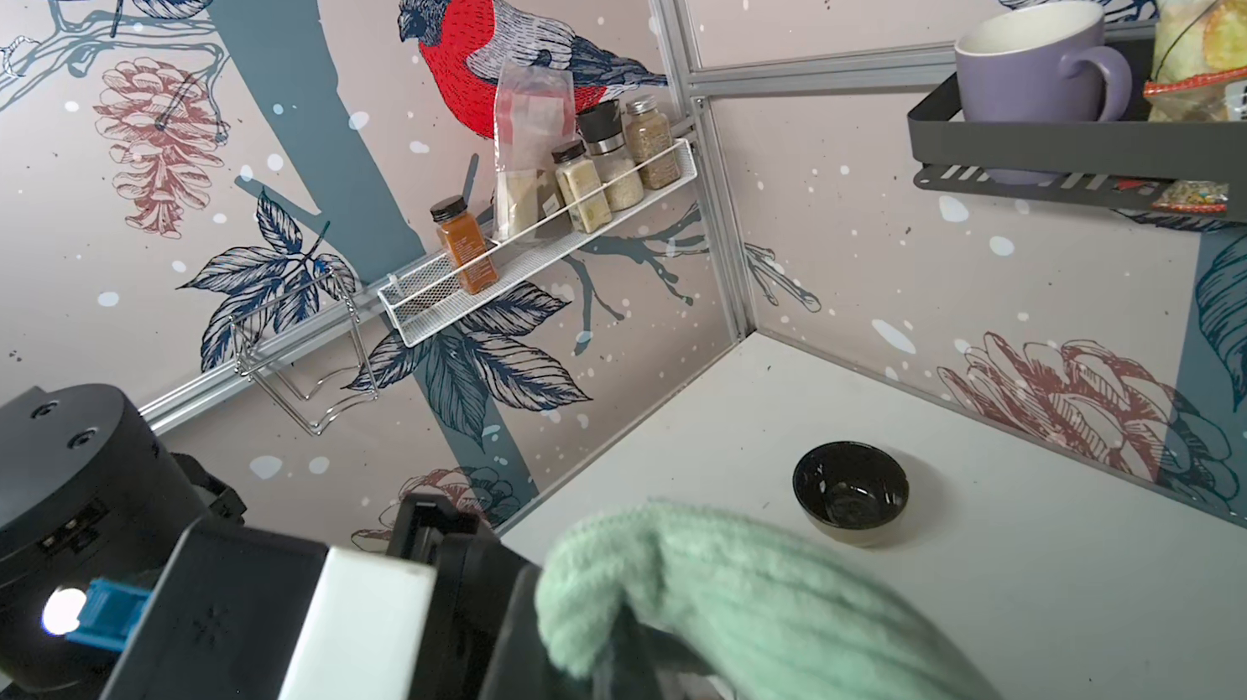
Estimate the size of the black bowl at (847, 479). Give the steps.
Physical size ≈ 10.1 cm
Edges: (823, 525), (876, 448)
Size in the image = sqrt((876 - 823)^2 + (525 - 448)^2) = 93 px
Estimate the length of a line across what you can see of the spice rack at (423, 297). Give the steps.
Physical size ≈ 45.0 cm
Edges: (389, 316), (695, 164)
Size in the image = sqrt((695 - 389)^2 + (316 - 164)^2) = 342 px
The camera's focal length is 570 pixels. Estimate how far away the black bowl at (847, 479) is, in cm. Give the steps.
Distance from the camera = focal length * physical size / size in the image = 570 * 10.1 / 93 = 61.9 cm
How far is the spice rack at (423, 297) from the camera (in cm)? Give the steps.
Distance from the camera = focal length * physical size / size in the image = 570 * 45.0 / 342 = 75.0 cm
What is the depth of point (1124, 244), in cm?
54.3
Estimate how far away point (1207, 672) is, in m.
0.44
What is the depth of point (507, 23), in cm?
73.3
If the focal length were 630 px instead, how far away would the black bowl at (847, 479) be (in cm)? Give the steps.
Distance from the camera = focal length * physical size / size in the image = 630 * 10.1 / 93 = 68.4 cm
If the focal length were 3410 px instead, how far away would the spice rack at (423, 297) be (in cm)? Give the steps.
Distance from the camera = focal length * physical size / size in the image = 3410 * 45.0 / 342 = 448.7 cm
